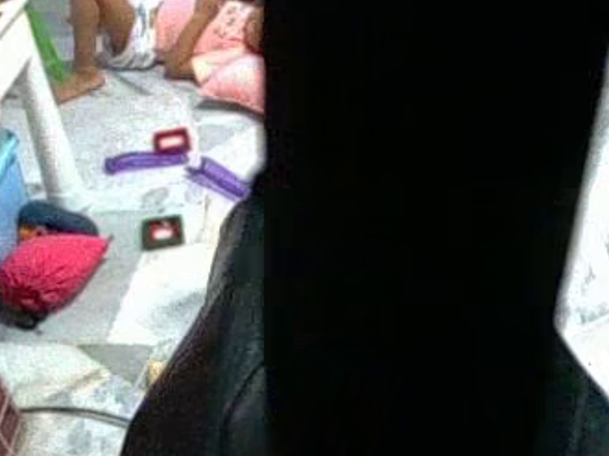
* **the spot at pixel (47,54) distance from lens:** 118.8 cm.
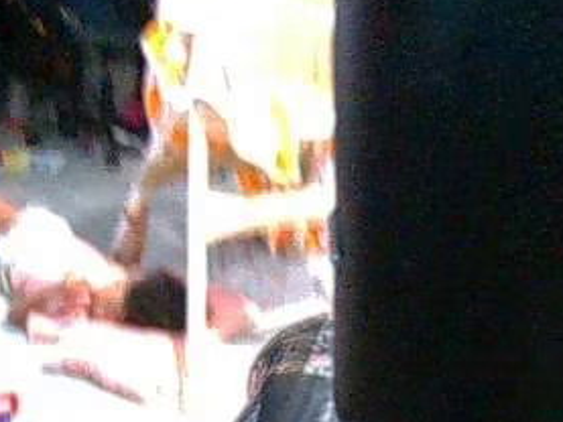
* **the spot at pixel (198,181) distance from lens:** 157.0 cm.
